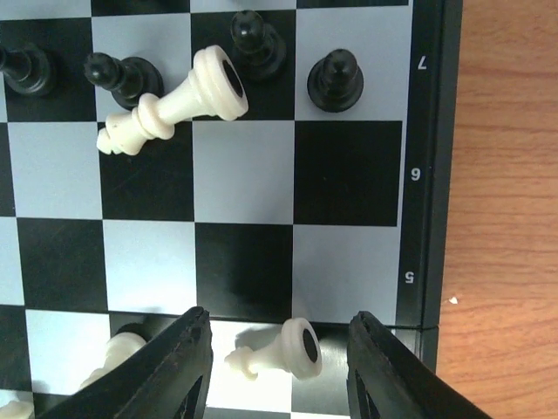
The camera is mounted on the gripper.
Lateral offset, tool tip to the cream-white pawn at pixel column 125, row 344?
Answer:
5.2 cm to the left.
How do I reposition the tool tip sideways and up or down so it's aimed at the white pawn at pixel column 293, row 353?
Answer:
0.3 cm to the right, then 0.8 cm down.
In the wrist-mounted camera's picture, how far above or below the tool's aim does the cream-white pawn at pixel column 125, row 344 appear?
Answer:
1.8 cm down.
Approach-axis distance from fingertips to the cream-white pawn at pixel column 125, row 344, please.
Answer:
About 0.7 cm.
